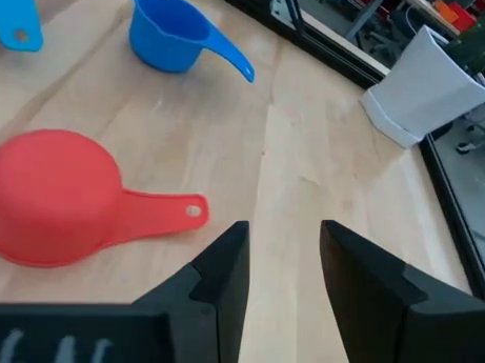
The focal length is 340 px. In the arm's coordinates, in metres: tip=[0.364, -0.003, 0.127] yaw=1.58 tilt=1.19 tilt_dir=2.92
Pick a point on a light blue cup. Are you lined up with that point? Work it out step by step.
Light blue cup: at (9, 15)
Going straight down, the gripper lands at: (156, 349)
Gap right in the image ~ -0.160 m
Gap up in the image ~ 0.187 m
Image right, in the arm's axes = (cos(yaw), sin(yaw)) = (cos(1.58), sin(1.58)) = (-0.009, 1.000)
Image up, in the arm's axes = (-sin(yaw), cos(yaw)) = (-1.000, -0.009)
Move = gap right * image right + gap up * image up = -0.160 * (-0.009, 1.000) + 0.187 * (-1.000, -0.009) = (-0.186, -0.162) m
Goal = tip + move = (0.364, -0.003) + (-0.186, -0.162) = (0.178, -0.165) m
Distance to move = sqrt((-0.186)**2 + (-0.162)**2) = 0.247 m
Lined up (within 0.02 m)? 0.247 >= 0.02, so no
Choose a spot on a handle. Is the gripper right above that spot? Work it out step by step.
Handle: at (218, 42)
Going straight down, the gripper lands at: (156, 349)
Gap right in the image ~ -0.009 m, ignoring height (the point only appears right of the landing spot because of the viewpoint)
Gap up in the image ~ 0.273 m
Image right, in the arm's axes = (cos(yaw), sin(yaw)) = (cos(1.58), sin(1.58)) = (-0.009, 1.000)
Image up, in the arm's axes = (-sin(yaw), cos(yaw)) = (-1.000, -0.009)
Move = gap right * image right + gap up * image up = -0.009 * (-0.009, 1.000) + 0.273 * (-1.000, -0.009) = (-0.273, -0.011) m
Goal = tip + move = (0.364, -0.003) + (-0.273, -0.011) = (0.091, -0.014) m
Distance to move = sqrt((-0.273)**2 + (-0.011)**2) = 0.273 m
Lined up (within 0.02 m)? 0.273 >= 0.02, so no
